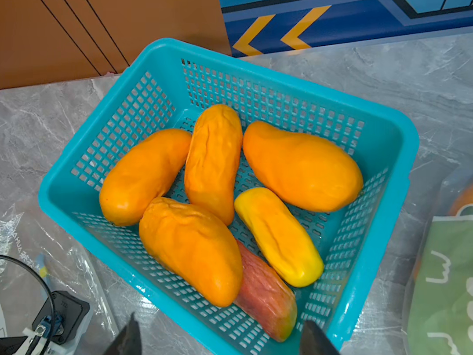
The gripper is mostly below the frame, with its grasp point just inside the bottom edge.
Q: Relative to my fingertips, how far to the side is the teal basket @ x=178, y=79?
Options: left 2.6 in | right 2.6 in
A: left 2.6 in
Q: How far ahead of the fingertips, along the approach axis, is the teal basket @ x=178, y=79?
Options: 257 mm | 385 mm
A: 385 mm
